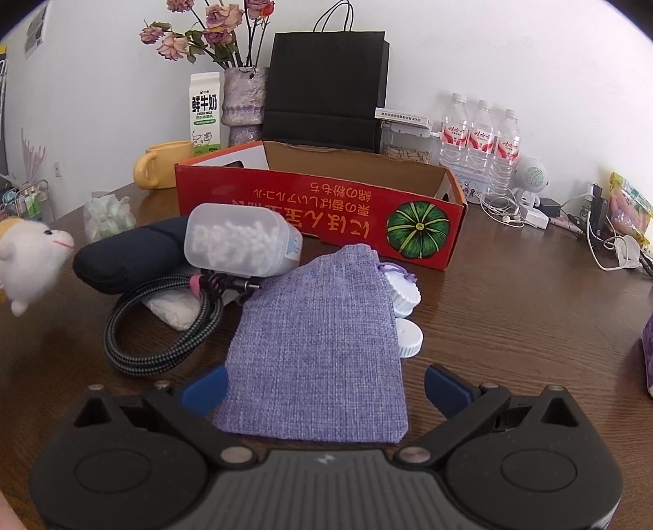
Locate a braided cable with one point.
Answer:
[163, 330]

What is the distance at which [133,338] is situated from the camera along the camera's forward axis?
177mm

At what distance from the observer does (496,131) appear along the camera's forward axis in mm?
528

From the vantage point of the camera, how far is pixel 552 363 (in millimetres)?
188

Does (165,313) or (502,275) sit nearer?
(165,313)

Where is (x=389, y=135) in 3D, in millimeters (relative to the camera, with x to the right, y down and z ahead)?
(127, -323, 546)

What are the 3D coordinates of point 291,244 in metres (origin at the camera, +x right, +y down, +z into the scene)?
(-0.024, -0.034, 0.205)

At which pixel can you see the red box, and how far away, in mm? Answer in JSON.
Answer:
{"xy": [318, 204], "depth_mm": 287}

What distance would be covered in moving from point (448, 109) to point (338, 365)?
661mm

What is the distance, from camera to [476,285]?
0.28 meters

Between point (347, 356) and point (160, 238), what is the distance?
16.3 cm

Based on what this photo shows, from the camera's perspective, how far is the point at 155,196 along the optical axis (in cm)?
43.5

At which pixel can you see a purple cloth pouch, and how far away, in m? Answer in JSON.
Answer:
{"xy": [323, 347], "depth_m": 0.163}

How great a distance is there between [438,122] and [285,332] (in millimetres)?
655

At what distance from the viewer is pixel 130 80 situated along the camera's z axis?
702 mm

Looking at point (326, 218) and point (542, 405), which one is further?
point (326, 218)

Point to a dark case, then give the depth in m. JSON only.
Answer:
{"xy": [131, 257], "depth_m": 0.175}

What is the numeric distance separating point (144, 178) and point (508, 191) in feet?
2.45

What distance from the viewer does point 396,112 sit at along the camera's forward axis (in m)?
0.46

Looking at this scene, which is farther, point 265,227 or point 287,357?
point 265,227

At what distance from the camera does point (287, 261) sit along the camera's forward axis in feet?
0.67
